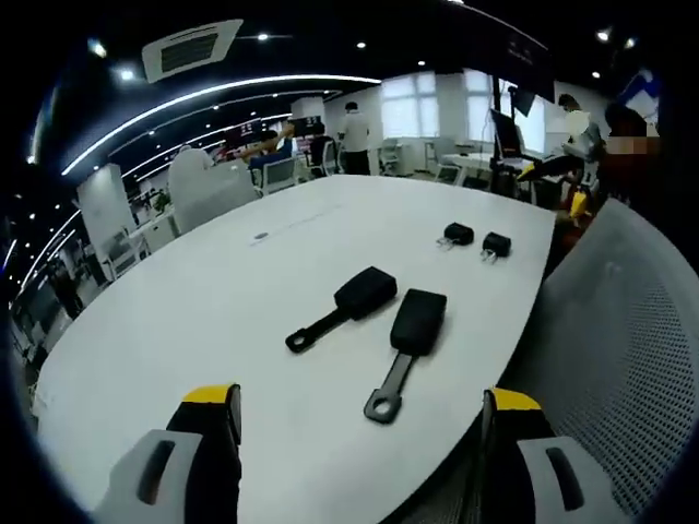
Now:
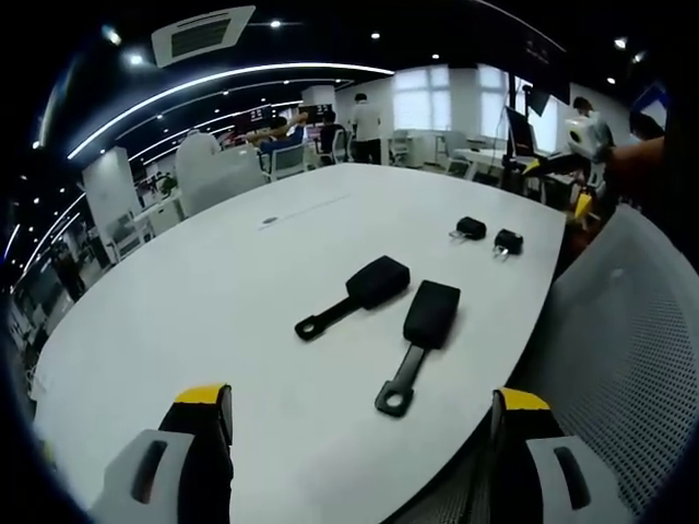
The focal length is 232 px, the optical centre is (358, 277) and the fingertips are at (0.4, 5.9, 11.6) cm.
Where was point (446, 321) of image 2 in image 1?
[433, 328]
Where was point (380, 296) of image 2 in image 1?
[368, 306]
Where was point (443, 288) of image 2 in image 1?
[430, 296]
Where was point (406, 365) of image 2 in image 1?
[394, 372]
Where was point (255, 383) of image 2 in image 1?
[251, 396]
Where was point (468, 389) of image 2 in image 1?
[455, 393]
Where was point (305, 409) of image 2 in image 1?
[297, 420]
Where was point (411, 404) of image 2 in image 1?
[399, 411]
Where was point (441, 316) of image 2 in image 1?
[428, 323]
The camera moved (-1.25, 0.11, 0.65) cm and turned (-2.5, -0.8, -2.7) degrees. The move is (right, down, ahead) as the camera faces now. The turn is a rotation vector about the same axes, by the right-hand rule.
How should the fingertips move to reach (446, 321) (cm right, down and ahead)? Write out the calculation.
Same point in image 1: (433, 328)
Lens distortion: too large to triangulate
Depth ≈ 22.2 cm
Right of the camera ≈ 9.0 cm
Down from the camera ≈ 4.5 cm
From the fingertips = (right, down, depth) - fingertips = (9.0, 4.5, 22.2) - (0.4, 5.9, 11.6) = (8.6, -1.4, 10.6) cm
Between the fingers? no
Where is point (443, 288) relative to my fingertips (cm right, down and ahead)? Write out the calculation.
Same point in image 1: (430, 296)
Lens distortion: too large to triangulate
Depth ≈ 25.3 cm
Right of the camera ≈ 9.8 cm
Down from the camera ≈ 1.3 cm
From the fingertips = (right, down, depth) - fingertips = (9.8, 1.3, 25.3) - (0.4, 5.9, 11.6) = (9.4, -4.6, 13.7) cm
Between the fingers? no
